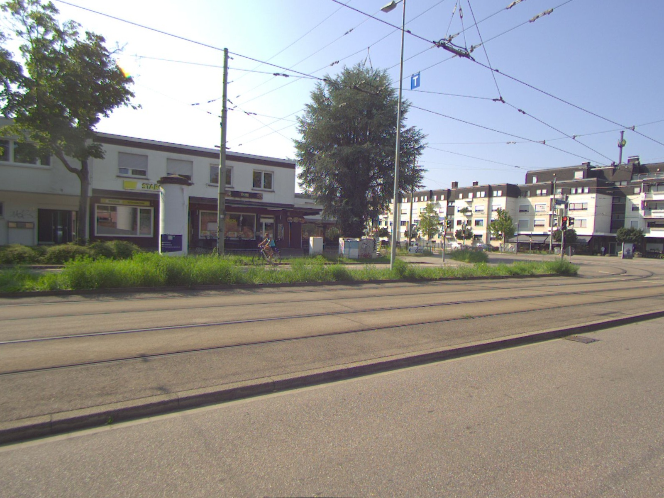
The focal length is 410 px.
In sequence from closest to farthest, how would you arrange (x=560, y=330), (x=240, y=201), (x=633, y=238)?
(x=560, y=330) → (x=240, y=201) → (x=633, y=238)

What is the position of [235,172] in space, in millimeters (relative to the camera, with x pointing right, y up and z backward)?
(-6935, 5301, -29176)

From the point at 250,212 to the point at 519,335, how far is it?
32.4 metres

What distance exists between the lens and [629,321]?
29.6ft

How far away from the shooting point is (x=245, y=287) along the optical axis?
35.4 ft

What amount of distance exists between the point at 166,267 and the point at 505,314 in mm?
7961

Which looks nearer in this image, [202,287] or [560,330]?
[560,330]

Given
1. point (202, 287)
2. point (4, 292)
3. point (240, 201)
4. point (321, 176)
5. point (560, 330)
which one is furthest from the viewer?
point (321, 176)

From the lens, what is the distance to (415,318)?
7768mm

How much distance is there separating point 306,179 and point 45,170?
88.6ft

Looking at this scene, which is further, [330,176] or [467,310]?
[330,176]

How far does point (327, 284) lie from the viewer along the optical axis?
1210cm

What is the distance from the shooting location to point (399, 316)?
25.6 feet

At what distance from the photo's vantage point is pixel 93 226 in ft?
84.7

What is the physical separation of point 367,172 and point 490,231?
33622 mm

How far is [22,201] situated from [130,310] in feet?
73.2

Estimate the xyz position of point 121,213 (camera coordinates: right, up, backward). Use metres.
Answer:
(-16.80, 2.75, -31.89)

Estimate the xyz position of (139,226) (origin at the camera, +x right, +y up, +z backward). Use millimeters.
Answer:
(-13378, 1511, -27860)

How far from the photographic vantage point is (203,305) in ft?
26.4

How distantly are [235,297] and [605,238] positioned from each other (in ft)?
271

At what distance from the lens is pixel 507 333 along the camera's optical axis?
693 centimetres

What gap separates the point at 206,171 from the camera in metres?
28.0

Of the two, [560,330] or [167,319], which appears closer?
[167,319]
